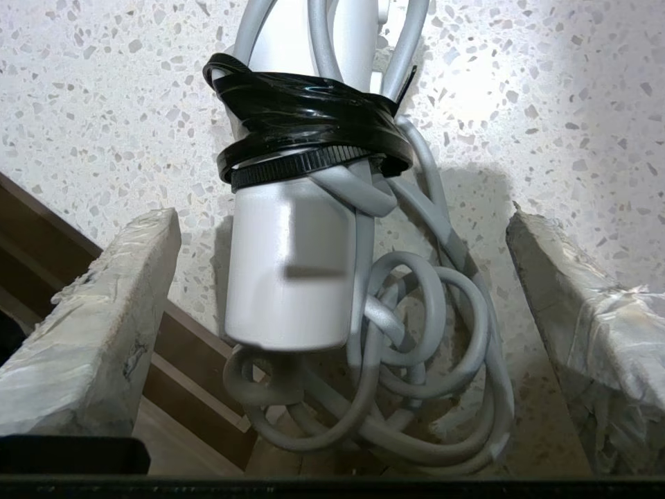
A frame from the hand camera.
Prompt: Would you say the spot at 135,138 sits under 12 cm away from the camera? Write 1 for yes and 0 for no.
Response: 0

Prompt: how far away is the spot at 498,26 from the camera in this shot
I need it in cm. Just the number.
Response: 14.5

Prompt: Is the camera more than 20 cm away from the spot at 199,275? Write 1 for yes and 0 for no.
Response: 0

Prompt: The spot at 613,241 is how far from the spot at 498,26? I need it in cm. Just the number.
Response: 8.0

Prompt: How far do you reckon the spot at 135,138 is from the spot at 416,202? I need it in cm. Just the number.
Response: 10.1

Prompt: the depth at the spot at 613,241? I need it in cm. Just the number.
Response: 15.0

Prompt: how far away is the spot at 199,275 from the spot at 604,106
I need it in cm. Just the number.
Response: 14.8

